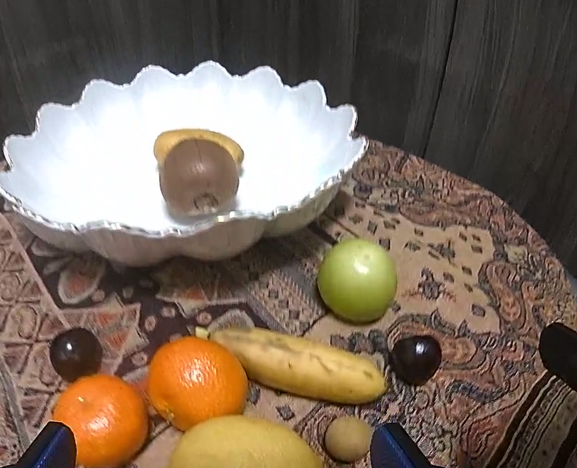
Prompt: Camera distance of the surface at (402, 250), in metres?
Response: ~0.268 metres.

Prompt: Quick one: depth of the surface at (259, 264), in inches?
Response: ~10.1 inches.

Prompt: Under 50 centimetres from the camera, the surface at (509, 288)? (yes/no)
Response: Yes.

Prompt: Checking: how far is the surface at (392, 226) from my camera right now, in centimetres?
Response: ~28.3 centimetres.

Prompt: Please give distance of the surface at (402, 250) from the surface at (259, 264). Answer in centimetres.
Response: ~10.2 centimetres.

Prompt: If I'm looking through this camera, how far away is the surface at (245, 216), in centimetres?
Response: ~18.6 centimetres.

